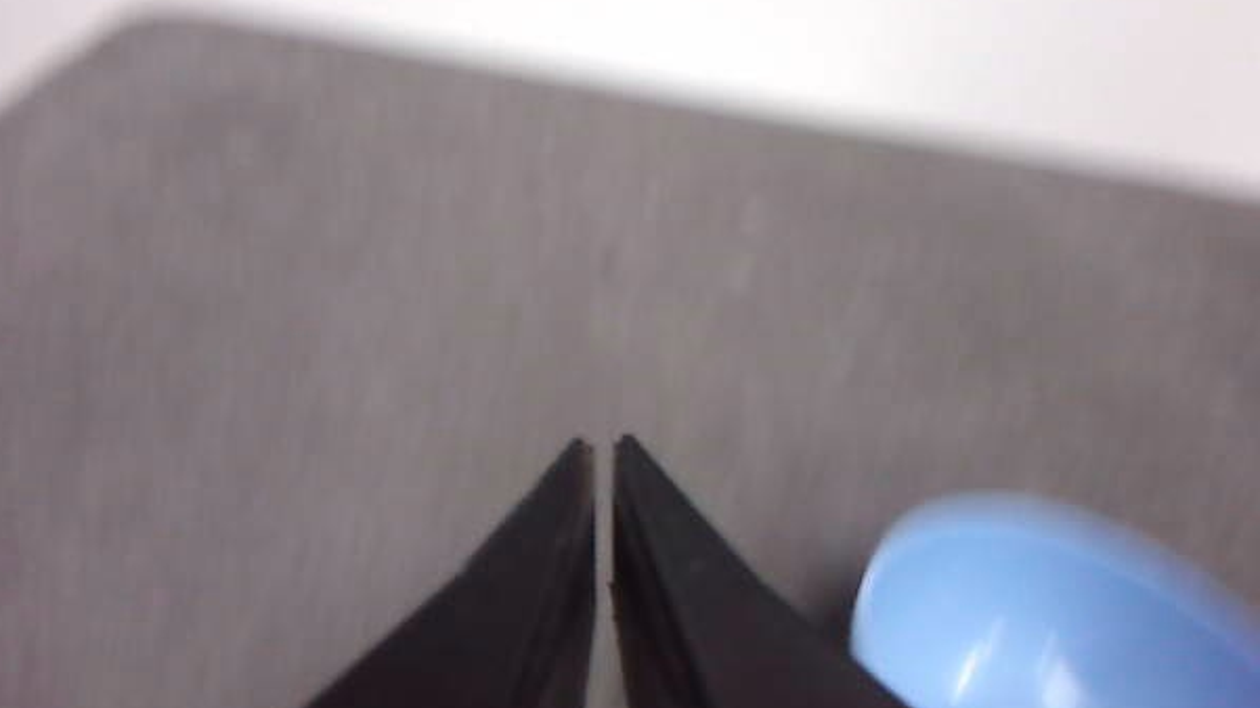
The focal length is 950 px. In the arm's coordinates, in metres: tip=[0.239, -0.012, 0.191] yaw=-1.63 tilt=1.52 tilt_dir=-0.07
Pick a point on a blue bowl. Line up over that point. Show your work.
Blue bowl: at (1061, 625)
Where the gripper would land: below the picture
Gap right in the picture ≈ 0.176 m
Gap up in the picture ≈ 0.139 m
Picture right, in the arm's axes = (cos(yaw), sin(yaw)) = (cos(-1.63), sin(-1.63)) = (-0.059, -0.998)
Picture up, in the arm's axes = (-sin(yaw), cos(yaw)) = (0.998, -0.059)
Move = gap right · picture right + gap up · picture up = 0.176 · (-0.059, -0.998) + 0.139 · (0.998, -0.059) = (0.128, -0.184) m
Target = tip + move = (0.239, -0.012) + (0.128, -0.184) = (0.367, -0.196) m
Length of the move = √(0.128² + (-0.184)²) = 0.224 m
Lined up before moving (within 0.02 m)? 0.224 ≥ 0.02, so no
